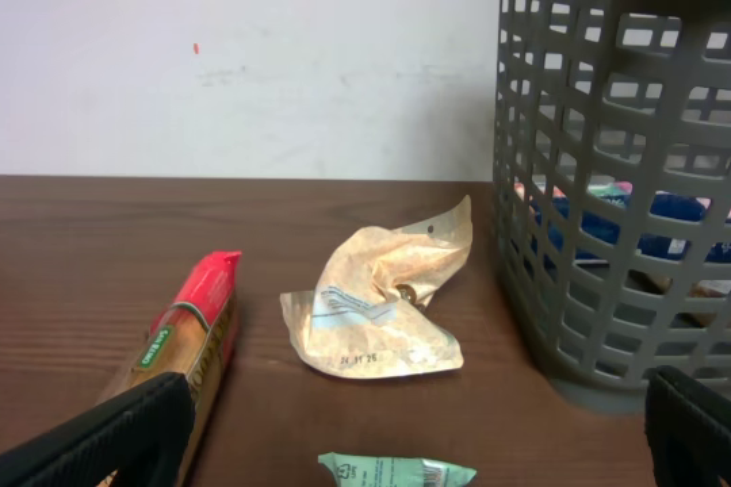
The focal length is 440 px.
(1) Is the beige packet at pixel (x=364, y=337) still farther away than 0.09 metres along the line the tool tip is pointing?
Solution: yes
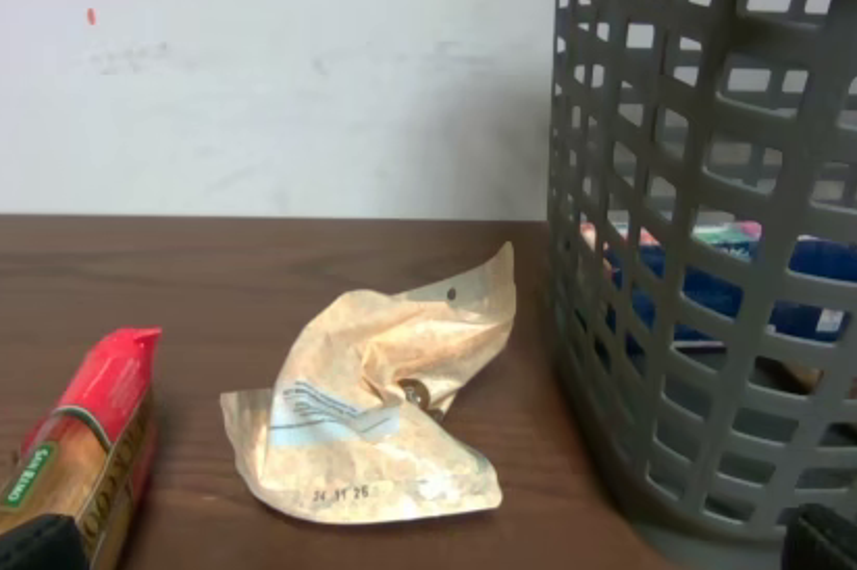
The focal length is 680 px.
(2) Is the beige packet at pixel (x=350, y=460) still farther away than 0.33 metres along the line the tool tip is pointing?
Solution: no
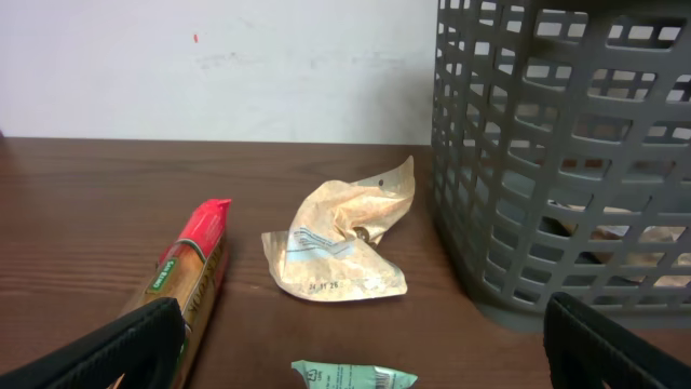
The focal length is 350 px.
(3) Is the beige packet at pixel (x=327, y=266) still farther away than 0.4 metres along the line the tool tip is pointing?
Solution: no
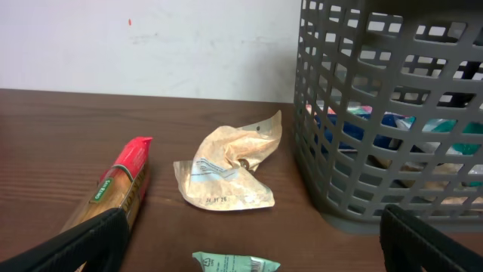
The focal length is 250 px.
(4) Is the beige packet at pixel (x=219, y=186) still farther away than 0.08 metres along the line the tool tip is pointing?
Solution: yes
